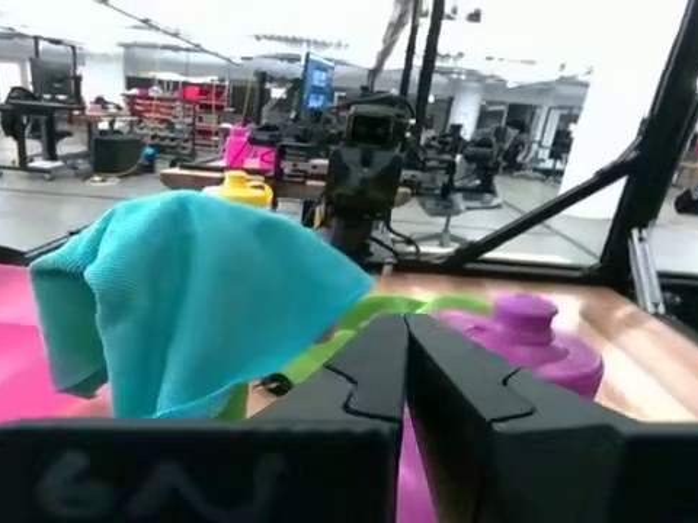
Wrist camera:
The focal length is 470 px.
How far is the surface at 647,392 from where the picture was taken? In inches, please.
18.0 inches
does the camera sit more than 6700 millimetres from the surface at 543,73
no
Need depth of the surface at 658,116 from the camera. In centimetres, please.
65.4 centimetres
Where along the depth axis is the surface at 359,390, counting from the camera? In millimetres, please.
66 millimetres
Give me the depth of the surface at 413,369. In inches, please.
3.5 inches
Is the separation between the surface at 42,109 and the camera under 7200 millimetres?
yes
